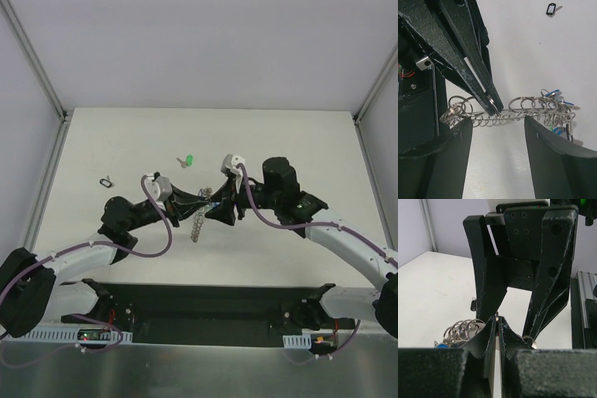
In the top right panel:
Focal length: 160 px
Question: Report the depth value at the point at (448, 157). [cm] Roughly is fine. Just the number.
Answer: 8

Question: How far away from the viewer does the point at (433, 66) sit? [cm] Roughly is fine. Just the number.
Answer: 47

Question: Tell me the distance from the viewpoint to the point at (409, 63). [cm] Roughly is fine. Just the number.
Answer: 43

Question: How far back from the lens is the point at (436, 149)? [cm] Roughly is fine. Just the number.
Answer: 8

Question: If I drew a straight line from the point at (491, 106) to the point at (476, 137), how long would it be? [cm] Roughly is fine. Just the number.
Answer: 25

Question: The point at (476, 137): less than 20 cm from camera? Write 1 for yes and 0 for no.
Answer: 0

